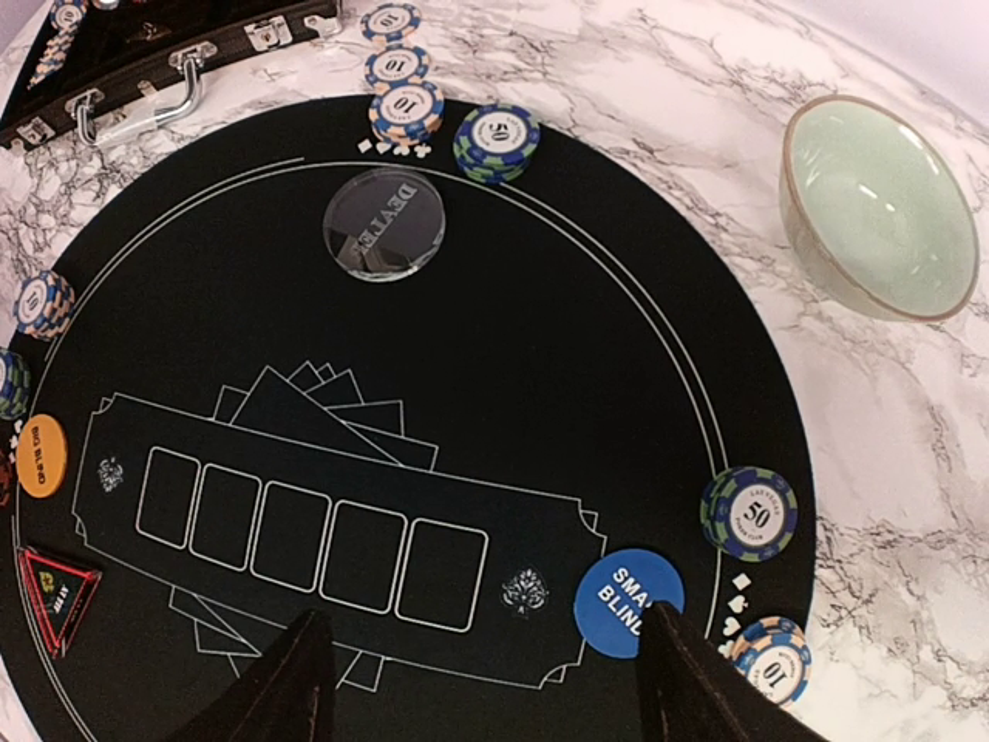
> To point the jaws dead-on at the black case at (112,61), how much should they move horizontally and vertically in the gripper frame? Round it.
left: 25 cm and up: 16 cm
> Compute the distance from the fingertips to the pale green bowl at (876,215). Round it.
27 cm
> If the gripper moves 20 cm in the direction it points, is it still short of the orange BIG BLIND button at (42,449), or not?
no
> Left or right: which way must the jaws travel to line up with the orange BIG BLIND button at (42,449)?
left
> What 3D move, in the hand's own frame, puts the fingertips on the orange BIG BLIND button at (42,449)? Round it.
left: 26 cm, down: 6 cm and forward: 13 cm
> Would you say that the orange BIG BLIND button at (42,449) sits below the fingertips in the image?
no
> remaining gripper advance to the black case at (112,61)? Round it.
27 cm
